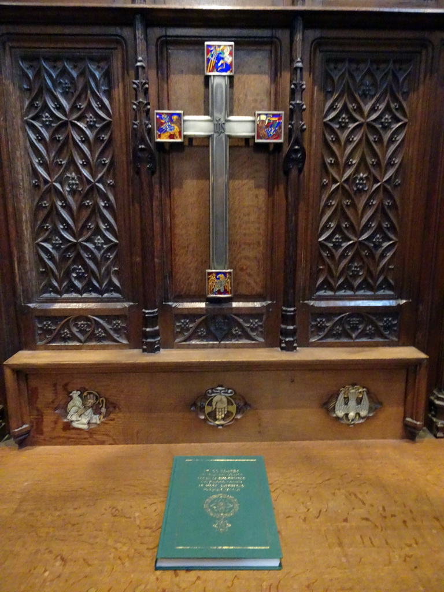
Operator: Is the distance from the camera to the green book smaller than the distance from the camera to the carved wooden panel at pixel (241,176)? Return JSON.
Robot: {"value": true}
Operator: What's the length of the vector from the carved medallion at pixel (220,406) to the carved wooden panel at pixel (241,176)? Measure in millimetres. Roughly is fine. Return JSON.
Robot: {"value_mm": 513}
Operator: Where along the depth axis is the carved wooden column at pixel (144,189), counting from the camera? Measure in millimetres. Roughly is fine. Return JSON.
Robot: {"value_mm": 1056}
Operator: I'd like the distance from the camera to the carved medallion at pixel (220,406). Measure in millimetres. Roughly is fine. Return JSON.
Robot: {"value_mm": 1089}
